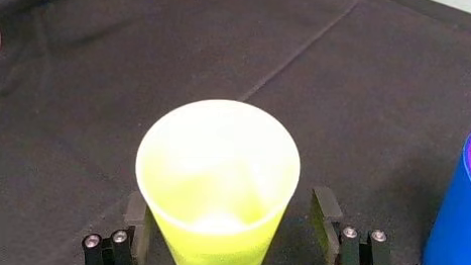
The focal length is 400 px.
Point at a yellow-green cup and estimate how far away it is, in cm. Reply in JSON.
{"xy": [218, 168], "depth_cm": 19.5}
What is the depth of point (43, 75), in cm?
32.5
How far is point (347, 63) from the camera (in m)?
0.327
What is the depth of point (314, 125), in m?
0.278
